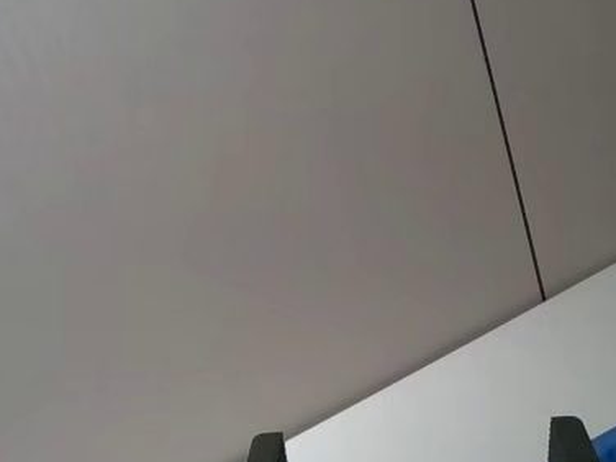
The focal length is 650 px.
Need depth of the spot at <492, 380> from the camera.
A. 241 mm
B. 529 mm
B. 529 mm

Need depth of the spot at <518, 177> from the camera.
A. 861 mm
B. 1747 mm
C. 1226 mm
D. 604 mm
D. 604 mm

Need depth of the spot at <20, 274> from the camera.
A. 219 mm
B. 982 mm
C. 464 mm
C. 464 mm

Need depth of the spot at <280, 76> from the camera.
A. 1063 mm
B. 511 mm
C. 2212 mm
B. 511 mm

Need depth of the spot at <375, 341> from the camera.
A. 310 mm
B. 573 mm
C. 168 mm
B. 573 mm

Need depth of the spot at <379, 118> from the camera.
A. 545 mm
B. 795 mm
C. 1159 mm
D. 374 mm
A. 545 mm

